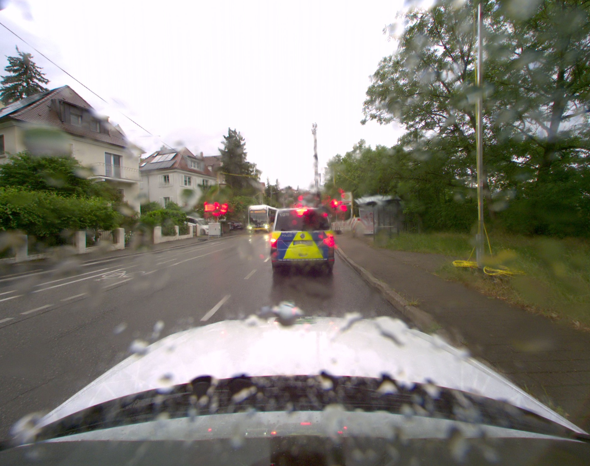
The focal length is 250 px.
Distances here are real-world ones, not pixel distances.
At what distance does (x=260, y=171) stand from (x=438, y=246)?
57.1 metres

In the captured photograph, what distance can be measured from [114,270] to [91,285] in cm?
225

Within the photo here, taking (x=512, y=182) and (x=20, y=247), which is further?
(x=512, y=182)

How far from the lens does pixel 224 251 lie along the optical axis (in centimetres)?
1305

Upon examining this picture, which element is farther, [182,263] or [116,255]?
[116,255]

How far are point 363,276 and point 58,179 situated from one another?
1668 centimetres

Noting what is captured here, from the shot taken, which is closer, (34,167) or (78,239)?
(78,239)

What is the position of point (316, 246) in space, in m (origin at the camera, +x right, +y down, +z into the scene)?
(0.61, 0.36, 7.13)

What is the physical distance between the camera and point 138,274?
24.3 feet

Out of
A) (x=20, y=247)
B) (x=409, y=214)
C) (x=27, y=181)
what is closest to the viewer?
(x=20, y=247)

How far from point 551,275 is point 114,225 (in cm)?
1692

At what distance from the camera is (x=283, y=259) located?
7.18 meters

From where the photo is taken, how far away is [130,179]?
73.4 ft

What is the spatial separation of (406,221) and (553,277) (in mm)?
18560

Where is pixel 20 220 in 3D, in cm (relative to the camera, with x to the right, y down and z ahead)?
(-1013, -46, 925)

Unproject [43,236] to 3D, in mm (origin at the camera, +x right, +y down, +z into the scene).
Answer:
(-10600, 155, 10622)

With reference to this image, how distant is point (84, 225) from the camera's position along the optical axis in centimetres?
1204

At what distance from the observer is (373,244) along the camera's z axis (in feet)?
44.0

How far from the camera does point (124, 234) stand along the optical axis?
14.4 m

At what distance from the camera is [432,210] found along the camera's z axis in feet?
57.7

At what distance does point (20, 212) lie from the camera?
9.03 meters

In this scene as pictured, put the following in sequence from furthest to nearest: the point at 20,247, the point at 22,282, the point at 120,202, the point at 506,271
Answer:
the point at 120,202
the point at 20,247
the point at 22,282
the point at 506,271

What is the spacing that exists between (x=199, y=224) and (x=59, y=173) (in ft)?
44.8
